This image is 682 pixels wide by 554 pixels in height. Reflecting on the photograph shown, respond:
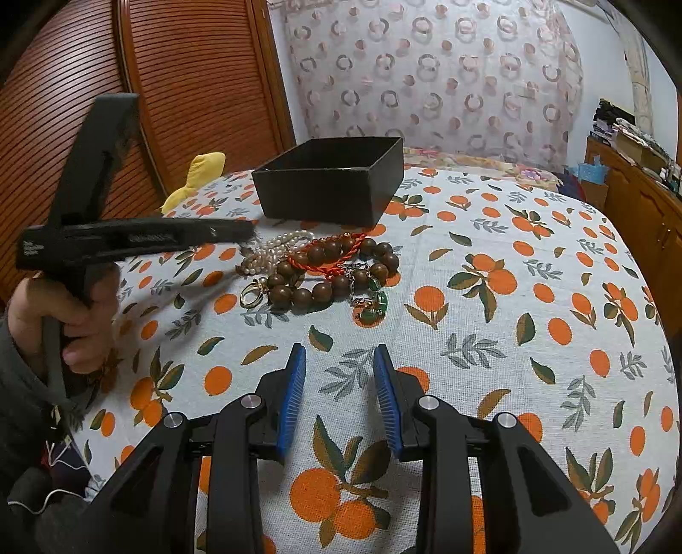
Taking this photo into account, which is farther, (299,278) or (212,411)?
(299,278)

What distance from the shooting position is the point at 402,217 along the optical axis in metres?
0.242

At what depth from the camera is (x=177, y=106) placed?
0.643 meters

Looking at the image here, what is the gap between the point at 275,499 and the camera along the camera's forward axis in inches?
3.61

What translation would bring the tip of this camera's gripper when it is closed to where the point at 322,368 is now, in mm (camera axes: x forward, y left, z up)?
(14, 11, -9)

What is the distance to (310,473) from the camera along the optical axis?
0.332ft

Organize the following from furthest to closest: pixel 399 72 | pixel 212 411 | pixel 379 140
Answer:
pixel 399 72, pixel 379 140, pixel 212 411

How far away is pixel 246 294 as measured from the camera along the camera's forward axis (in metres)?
0.196

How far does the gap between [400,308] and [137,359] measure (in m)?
0.209

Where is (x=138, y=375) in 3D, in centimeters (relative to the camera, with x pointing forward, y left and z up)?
(15.1, 15.5, -6.8)

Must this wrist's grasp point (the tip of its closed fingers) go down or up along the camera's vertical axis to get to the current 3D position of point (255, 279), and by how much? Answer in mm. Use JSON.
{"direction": "up", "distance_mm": 43}

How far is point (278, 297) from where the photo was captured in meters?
0.174

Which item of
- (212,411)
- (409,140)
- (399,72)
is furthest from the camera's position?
(409,140)

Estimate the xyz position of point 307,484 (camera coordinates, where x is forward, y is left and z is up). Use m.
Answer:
(0.097, 0.015, -0.092)

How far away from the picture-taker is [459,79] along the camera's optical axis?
1.287 metres

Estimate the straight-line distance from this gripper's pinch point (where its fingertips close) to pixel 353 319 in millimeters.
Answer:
40

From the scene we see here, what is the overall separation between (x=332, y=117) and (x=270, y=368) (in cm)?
228.5

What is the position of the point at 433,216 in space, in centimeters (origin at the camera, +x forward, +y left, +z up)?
(23.7, -9.1, 6.9)

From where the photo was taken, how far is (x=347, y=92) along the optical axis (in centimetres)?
167.8

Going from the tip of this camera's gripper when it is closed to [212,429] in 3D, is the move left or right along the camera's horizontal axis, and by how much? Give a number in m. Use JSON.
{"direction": "left", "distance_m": 0.039}

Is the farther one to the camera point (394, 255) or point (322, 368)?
point (394, 255)

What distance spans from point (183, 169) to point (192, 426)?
1.005m

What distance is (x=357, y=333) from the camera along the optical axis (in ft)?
0.514

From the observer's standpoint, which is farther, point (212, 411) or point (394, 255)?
point (394, 255)

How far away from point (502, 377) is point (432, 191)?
8.87 inches

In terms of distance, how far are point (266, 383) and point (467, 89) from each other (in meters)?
2.131

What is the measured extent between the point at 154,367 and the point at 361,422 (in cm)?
15.5
